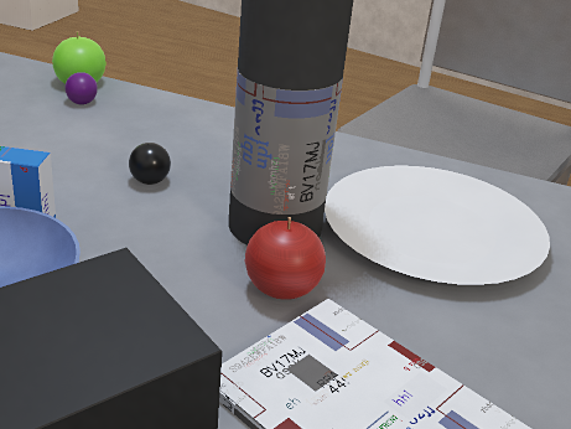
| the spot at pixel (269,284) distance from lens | 22.3 in |
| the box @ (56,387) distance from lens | 15.6 in |
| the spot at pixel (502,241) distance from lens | 27.1 in |
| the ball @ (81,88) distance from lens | 33.7 in |
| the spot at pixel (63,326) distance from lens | 17.3 in |
